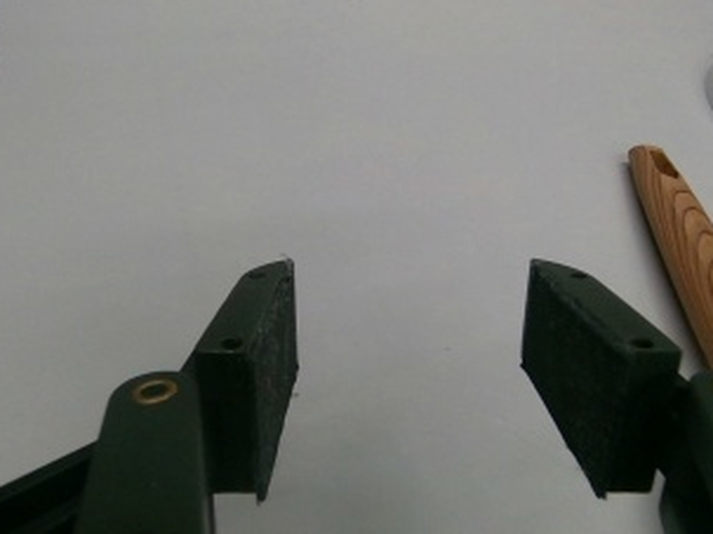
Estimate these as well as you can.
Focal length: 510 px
**Question:** Give me the range from the camera to the spot at column 511, row 222. Give it in cm. Reply in plain English.
**Answer:** Depth: 20.0 centimetres.

**Question:** Is the camera more than 10 centimetres away from the spot at column 476, row 436?
**Answer:** yep

**Question:** Farther one, the spot at column 403, row 450 or the spot at column 596, row 69? Reply in plain English.
**Answer:** The spot at column 596, row 69, by depth.

**Question:** How far away does the spot at column 471, row 125 sit from the point where this was shot? Give it in cm. Reply in plain English.
**Answer:** Around 23.8 centimetres.

**Question:** camera to the spot at column 695, row 325 distance pls
Give it in cm. Reply in plain English.
**Answer:** Roughly 16.9 centimetres from the viewpoint.

**Question:** Tell me the distance between the camera and the spot at column 142, row 365. Give it in cm. Reply in plain English.
**Answer:** 14.0 centimetres from the camera.

